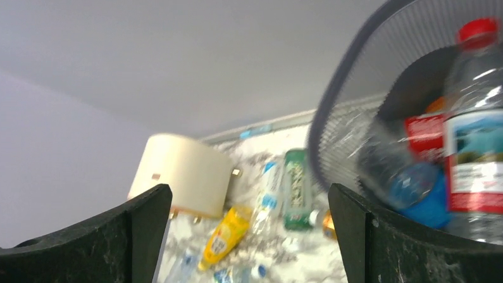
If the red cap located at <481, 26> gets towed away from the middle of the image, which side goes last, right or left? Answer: left
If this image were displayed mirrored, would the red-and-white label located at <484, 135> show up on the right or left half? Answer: left
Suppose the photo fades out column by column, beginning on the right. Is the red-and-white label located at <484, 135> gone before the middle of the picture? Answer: yes
